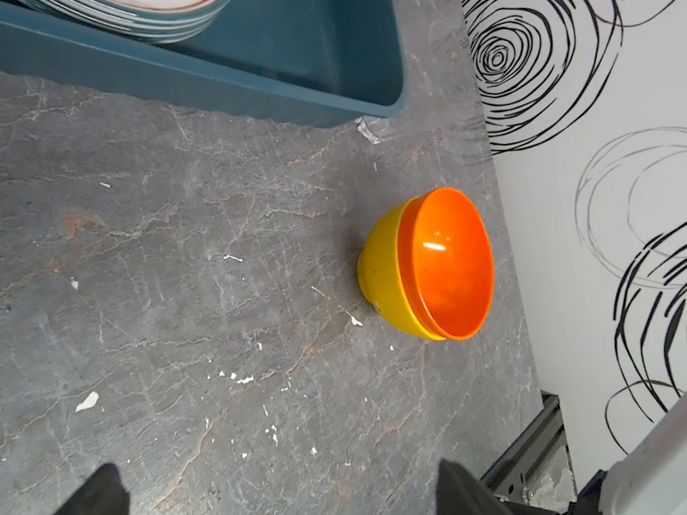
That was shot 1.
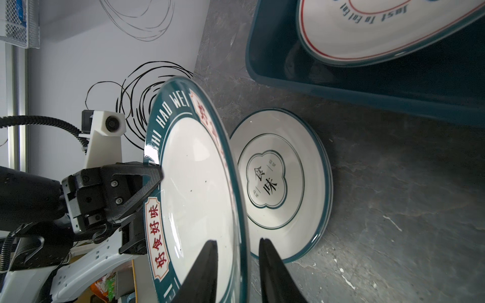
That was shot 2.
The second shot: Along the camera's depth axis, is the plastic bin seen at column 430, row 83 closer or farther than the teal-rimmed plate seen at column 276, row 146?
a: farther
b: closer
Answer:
b
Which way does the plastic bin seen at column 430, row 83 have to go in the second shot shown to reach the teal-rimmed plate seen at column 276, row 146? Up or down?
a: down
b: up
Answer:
a
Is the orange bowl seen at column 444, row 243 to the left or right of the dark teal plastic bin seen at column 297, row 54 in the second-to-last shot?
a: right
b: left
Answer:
a
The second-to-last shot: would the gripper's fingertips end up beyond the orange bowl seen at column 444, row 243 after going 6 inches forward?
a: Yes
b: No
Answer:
b
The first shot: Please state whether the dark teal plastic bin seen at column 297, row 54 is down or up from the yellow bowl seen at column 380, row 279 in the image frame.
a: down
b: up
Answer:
b
